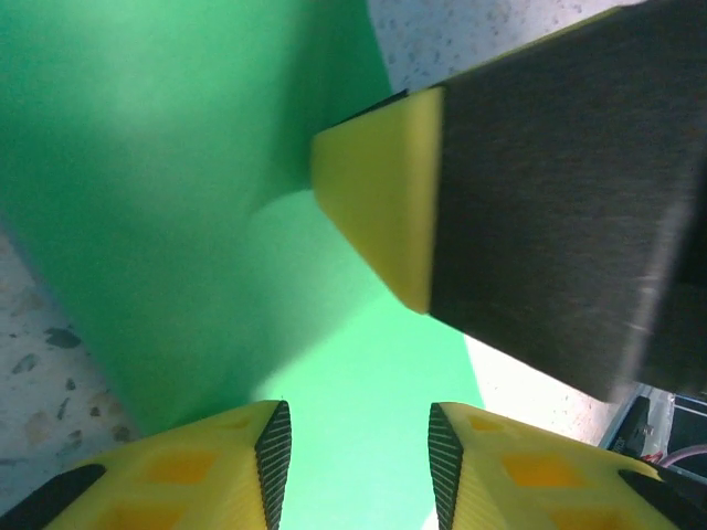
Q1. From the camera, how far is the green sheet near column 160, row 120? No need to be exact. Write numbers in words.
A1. seven centimetres

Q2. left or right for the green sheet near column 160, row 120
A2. left

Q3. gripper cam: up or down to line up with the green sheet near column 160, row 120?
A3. up

